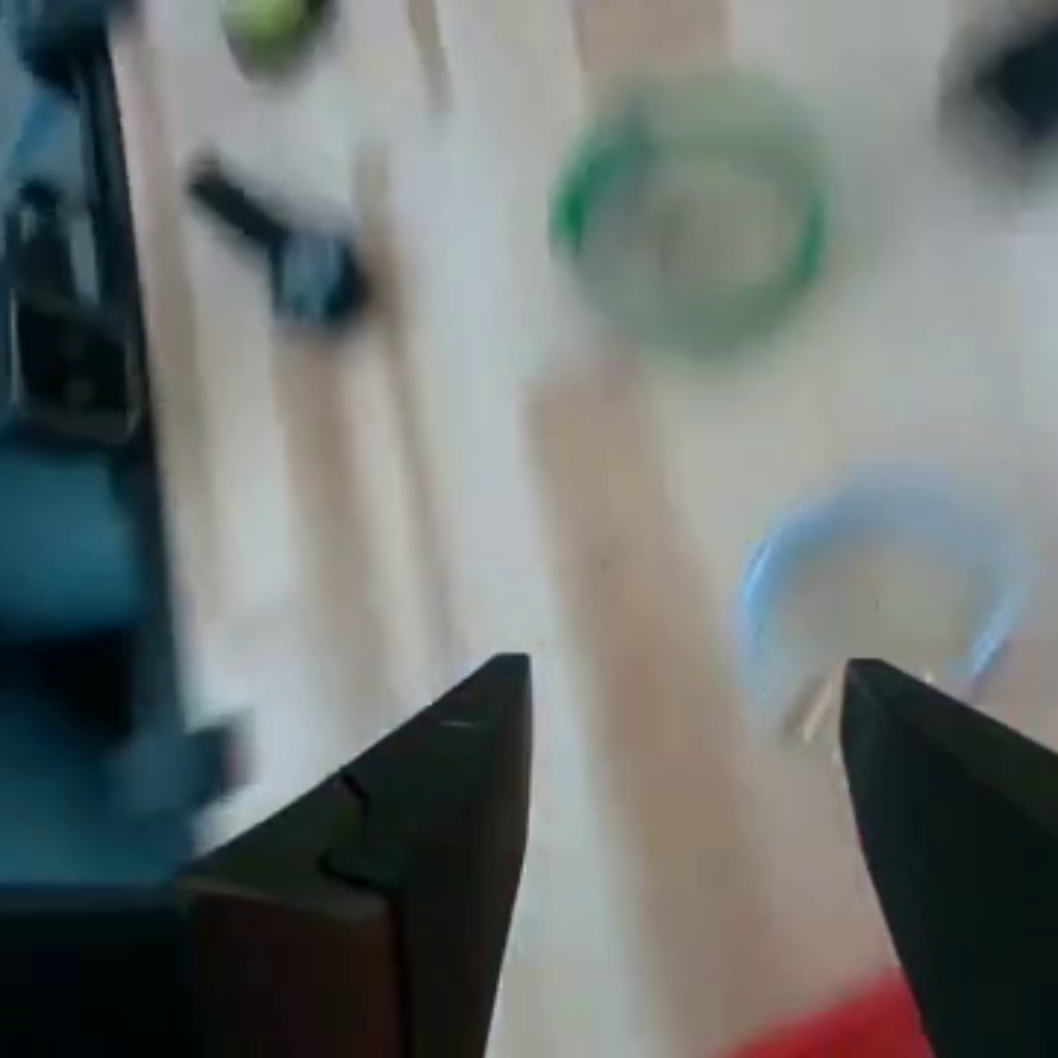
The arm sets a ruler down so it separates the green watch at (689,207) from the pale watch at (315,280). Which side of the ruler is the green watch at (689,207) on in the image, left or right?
right
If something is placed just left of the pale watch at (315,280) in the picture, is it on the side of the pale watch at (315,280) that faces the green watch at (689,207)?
no
